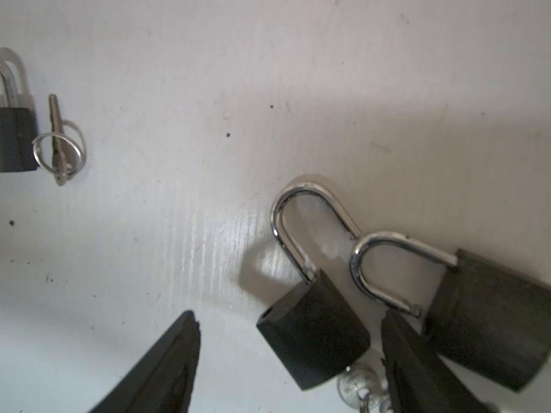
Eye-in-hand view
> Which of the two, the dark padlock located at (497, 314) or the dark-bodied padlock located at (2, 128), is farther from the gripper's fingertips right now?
dark-bodied padlock
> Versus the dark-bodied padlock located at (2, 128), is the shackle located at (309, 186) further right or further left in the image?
right
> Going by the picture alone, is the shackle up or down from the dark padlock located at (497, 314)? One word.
up
